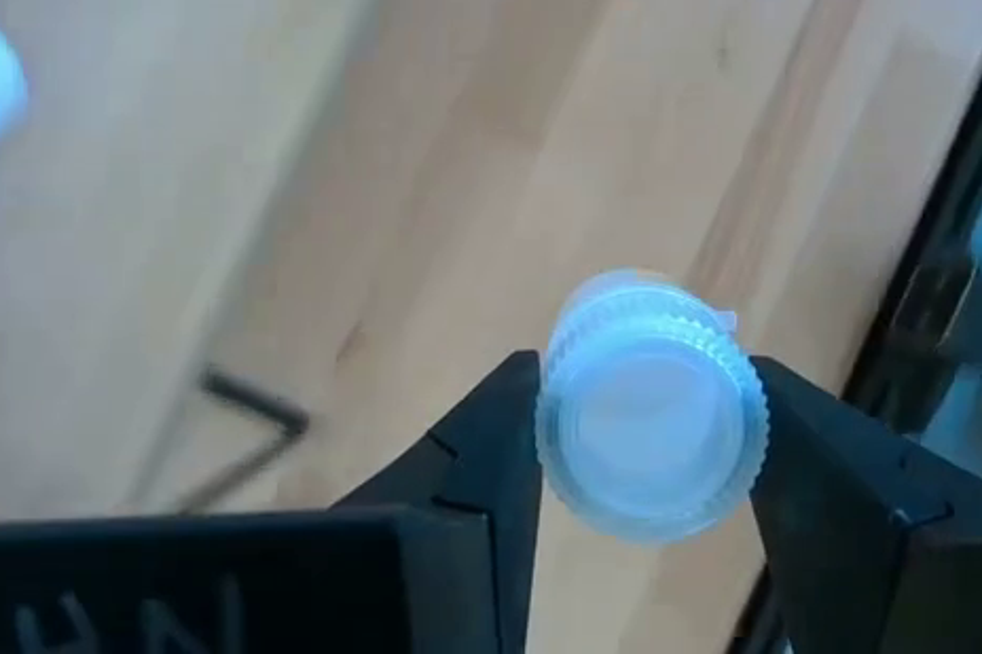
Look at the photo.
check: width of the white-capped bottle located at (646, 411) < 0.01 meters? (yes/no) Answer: No
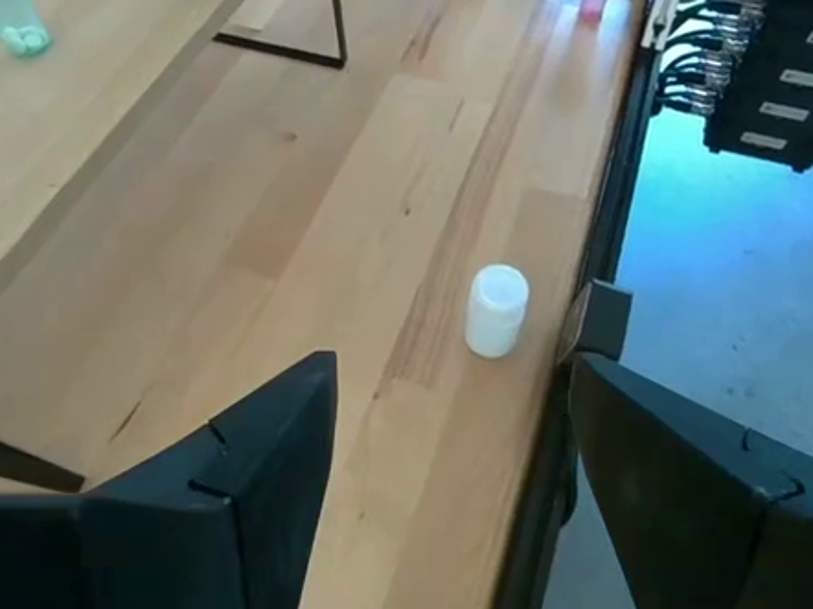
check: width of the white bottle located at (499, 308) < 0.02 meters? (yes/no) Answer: No
